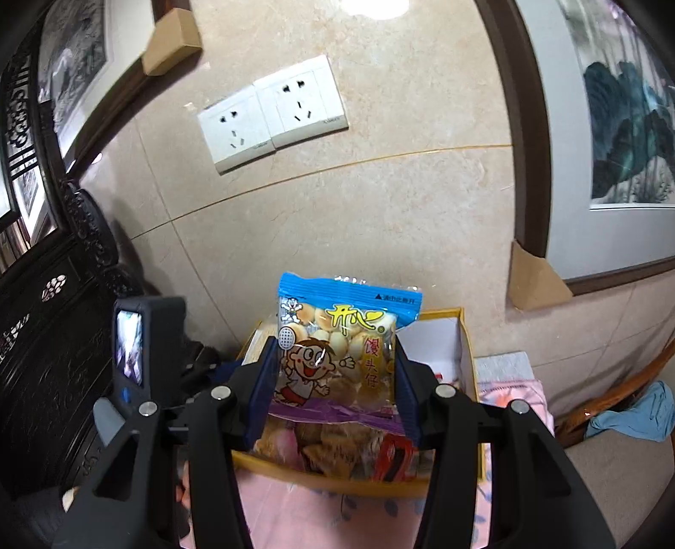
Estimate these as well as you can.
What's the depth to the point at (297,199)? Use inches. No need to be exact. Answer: 12 inches
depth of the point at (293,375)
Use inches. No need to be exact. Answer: 4 inches
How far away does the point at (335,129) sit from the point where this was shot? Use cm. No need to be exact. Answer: 24 centimetres
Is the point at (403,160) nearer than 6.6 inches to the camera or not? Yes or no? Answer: No
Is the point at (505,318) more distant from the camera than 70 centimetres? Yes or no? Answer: No
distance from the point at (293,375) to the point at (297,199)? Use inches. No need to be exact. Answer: 9 inches
